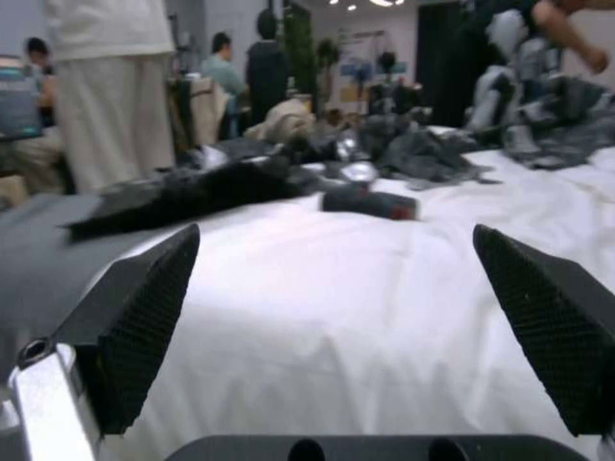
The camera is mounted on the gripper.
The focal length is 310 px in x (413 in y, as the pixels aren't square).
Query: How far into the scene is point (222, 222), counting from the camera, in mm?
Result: Roughly 474 mm from the viewpoint.
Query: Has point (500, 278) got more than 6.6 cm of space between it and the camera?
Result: yes
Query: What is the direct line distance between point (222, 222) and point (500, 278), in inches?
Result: Looks like 16 in.
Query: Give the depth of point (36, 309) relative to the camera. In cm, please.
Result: The camera is 38 cm from point (36, 309).
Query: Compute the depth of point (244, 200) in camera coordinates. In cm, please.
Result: Depth: 55 cm.
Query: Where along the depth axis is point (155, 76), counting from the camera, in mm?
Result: 1037 mm from the camera.
